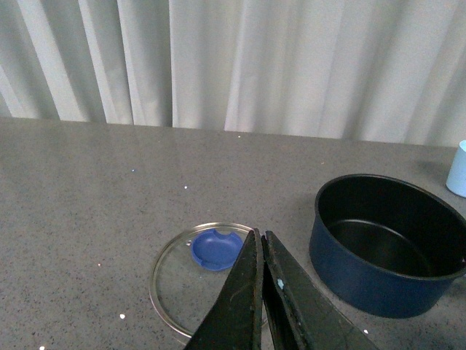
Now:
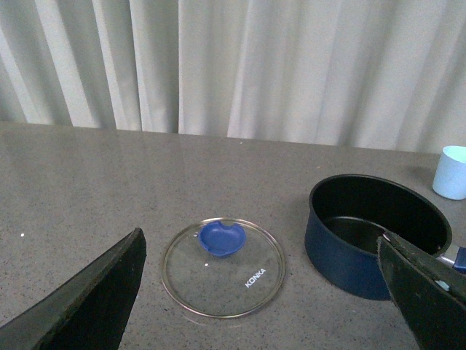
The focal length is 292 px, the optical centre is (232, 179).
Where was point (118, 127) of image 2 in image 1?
[108, 121]
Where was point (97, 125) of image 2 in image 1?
[85, 119]
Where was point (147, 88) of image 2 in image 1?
[137, 79]
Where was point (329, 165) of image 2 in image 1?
[334, 161]
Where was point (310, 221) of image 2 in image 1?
[315, 227]
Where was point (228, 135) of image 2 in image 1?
[226, 128]
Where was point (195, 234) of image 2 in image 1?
[188, 242]
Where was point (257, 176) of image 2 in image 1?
[256, 173]
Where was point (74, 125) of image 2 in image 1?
[61, 118]
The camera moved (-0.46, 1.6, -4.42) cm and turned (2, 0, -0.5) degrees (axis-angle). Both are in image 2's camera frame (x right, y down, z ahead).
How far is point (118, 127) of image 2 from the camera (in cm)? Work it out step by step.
Same point in image 1: (108, 121)
Lens distortion: small
Without the rotation = (108, 121) rotated by (-2, 0, 0.5) degrees = (109, 130)
Shift in x = 109 − 118 = -9 px, too small to triangulate
Depth ≈ 78.1 cm
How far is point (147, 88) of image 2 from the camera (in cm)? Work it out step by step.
Same point in image 1: (137, 79)
Lens distortion: small
Without the rotation = (137, 79) rotated by (-2, 0, 0.5) degrees = (139, 89)
Shift in x = 139 − 147 = -8 px, too small to triangulate
Depth ≈ 68.9 cm
